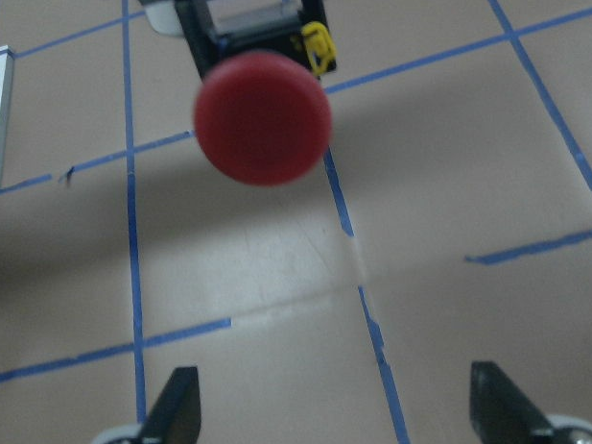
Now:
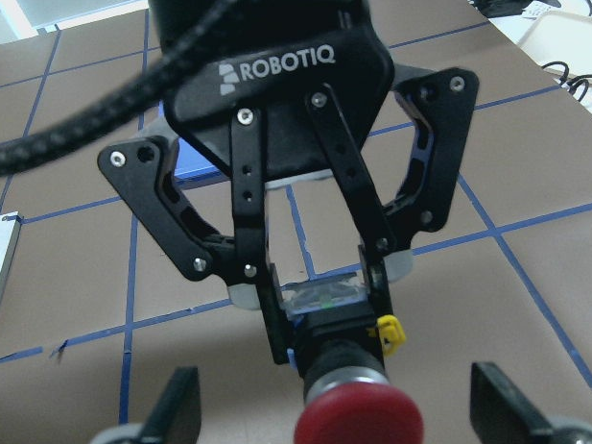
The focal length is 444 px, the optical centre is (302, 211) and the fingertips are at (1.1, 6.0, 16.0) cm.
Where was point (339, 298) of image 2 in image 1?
[268, 17]
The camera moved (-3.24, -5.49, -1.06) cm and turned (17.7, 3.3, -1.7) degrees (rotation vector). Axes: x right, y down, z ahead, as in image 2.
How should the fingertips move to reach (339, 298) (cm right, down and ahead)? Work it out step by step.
In image 1: (268, 17)
Lens distortion: small
Without the rotation = (268, 17) rotated by (-17.7, -3.3, 1.7) degrees = (249, 163)
Disparity in y = 163 − 298 = -135 px
Pixels from centre = 163 − 211 = -48 px
Depth = (focal length × move down − pixels from centre × move ahead) / disparity = (444 × (-5.49) − (-48) × (-1.06)) / (-135) = (-2437.56 − 50.88) / (-135) = -2488.44 / (-135) = 18.4 cm
Right of the camera = (x − centre x) × depth / focal length = (339 − 302) × 18.4 / 444 = 1.5 cm
Down from the camera = (y − centre y) × depth / focal length = (298 − 211) × 18.4 / 444 = 3.6 cm
Offset = (right, down, depth) − fingertips = (1.5, 3.6, 18.4) − (1.1, 6.0, 16.0) = (0.4, -2.4, 2.4) cm
If I closed now, would that point be between the fingertips? no
